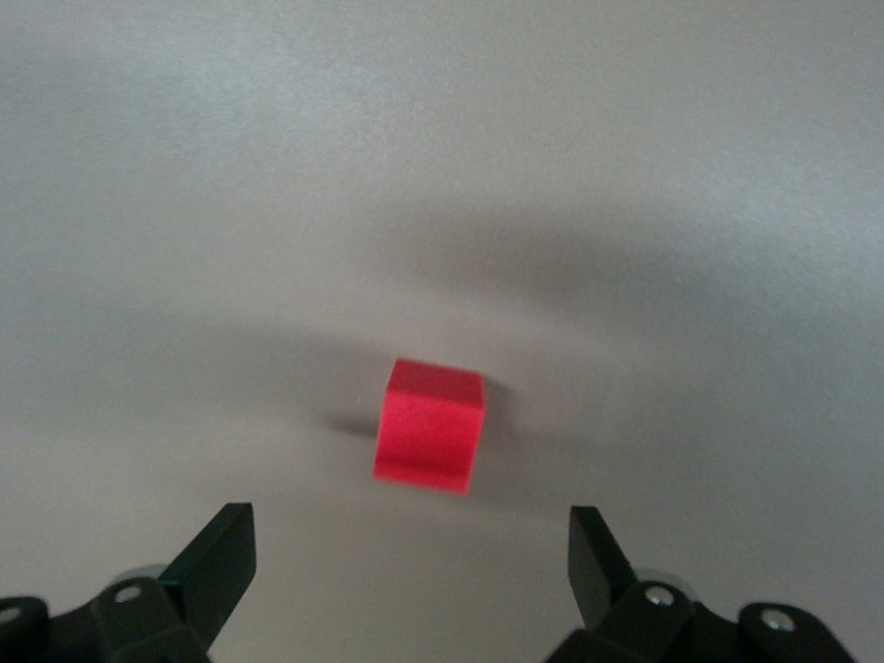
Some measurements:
Query: Are the gripper and the small bright red cube at (434,404) aligned to within 2 cm? Write 1 for yes and 0 for no.
Result: 0
Query: How far ahead of the fingertips is the small bright red cube at (434,404), measured along the gripper's pointing direction? Roughly is fine.
Result: 2 cm
